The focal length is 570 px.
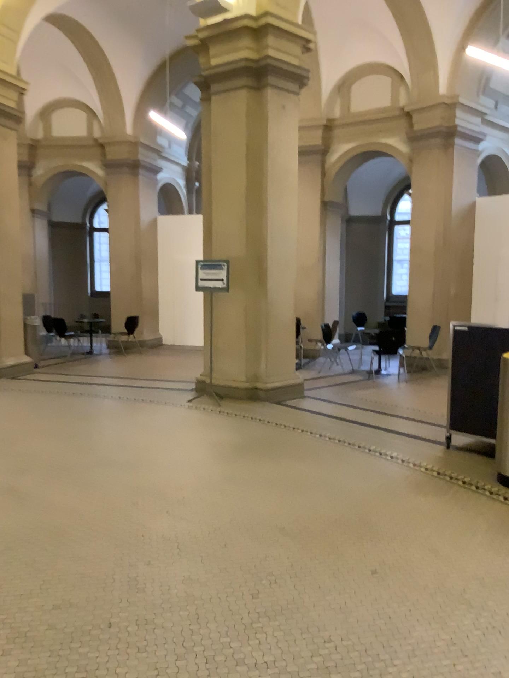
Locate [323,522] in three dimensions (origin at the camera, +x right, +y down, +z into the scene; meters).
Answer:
(0.43, 1.17, 3.61)

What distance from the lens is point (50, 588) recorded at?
9.28ft

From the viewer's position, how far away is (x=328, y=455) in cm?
496

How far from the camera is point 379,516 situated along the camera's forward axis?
146 inches

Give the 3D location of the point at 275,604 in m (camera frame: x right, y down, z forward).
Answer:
(0.10, 1.27, 2.71)

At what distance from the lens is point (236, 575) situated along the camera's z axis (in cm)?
297

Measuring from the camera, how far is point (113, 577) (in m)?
2.93

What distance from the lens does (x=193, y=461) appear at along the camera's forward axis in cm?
480

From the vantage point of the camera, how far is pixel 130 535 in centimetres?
341

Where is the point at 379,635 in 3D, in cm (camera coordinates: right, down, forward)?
(54, 131, 249)

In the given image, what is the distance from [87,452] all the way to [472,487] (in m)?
3.14

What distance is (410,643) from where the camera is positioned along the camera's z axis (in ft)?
8.00

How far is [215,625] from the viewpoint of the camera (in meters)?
2.55

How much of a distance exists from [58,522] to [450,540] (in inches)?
94.6
